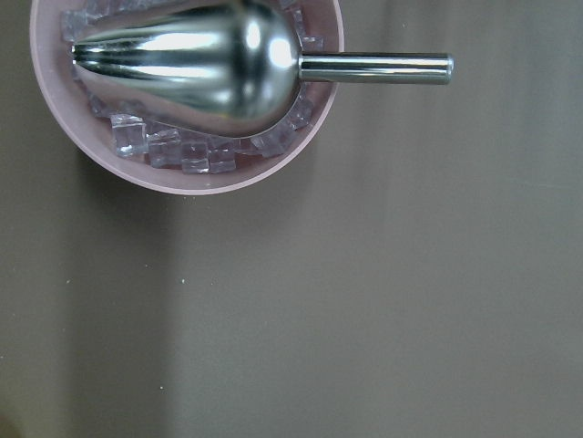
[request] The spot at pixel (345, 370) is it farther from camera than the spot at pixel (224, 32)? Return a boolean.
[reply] true
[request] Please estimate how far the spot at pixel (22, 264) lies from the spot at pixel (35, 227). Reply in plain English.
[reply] Measured in 3D, the distance from the spot at pixel (22, 264) to the spot at pixel (35, 227) is 3.3 cm.
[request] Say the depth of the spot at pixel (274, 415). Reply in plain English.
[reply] The estimated depth of the spot at pixel (274, 415) from the camera is 39.1 cm.
